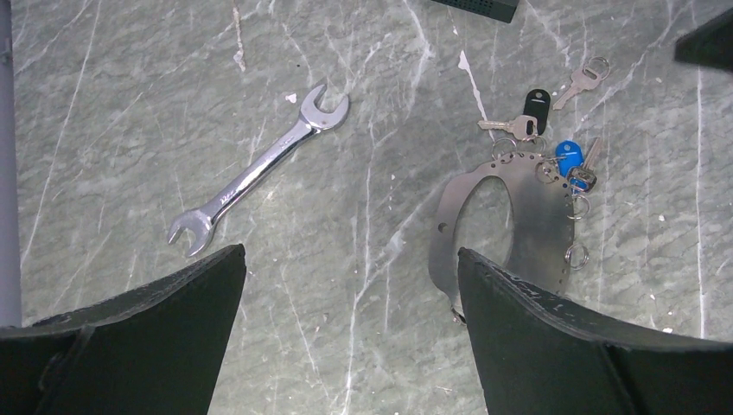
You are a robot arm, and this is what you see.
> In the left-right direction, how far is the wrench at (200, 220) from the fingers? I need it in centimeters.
15.9 centimetres left
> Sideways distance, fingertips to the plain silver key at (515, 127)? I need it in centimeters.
14.6 centimetres right
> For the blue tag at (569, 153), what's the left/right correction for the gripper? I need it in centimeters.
19.1 centimetres right
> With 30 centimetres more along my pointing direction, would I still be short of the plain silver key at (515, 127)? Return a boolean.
false
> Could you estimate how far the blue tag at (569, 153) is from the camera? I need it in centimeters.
34.0 centimetres
